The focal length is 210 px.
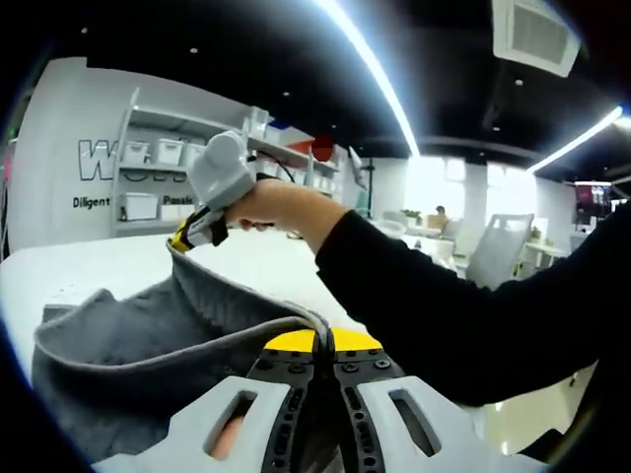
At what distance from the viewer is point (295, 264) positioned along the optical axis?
1.954 ft

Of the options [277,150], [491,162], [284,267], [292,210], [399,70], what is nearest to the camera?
[292,210]

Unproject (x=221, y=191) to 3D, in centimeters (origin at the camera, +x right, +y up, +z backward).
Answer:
(-9.7, 4.4, -18.7)

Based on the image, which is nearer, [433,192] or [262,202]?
[262,202]

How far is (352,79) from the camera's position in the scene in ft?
8.00

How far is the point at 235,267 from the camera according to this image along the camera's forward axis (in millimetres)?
511

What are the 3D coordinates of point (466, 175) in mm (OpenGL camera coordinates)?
(3908, 1592, -4370)

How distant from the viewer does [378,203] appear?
576.5cm

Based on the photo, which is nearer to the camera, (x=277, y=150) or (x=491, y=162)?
(x=277, y=150)

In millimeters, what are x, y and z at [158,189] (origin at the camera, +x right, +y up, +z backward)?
(-1980, 568, -1962)

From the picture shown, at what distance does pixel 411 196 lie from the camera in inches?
207.08

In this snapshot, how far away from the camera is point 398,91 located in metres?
2.65

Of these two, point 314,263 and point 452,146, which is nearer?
point 314,263

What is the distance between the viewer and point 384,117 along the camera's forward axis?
140.20 inches

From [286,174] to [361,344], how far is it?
3.31m

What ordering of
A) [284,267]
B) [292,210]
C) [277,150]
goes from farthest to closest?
[277,150] → [284,267] → [292,210]

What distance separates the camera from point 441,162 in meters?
4.75

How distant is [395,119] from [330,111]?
1320mm

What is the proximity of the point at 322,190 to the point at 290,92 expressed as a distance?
2.05 meters

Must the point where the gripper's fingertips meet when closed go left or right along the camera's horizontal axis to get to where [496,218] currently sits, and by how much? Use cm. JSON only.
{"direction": "right", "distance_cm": 98.6}

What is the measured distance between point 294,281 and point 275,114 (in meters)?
3.97

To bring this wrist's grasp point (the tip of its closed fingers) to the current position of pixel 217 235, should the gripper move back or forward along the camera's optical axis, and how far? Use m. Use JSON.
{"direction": "forward", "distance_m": 0.089}

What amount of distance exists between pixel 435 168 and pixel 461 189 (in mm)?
948

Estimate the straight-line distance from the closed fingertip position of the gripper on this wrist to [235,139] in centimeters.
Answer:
16.8

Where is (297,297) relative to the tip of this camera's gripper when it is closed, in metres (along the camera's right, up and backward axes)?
(-0.039, -0.064, -0.256)

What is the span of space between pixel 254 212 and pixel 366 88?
3436mm

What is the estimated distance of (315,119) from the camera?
3.87 m
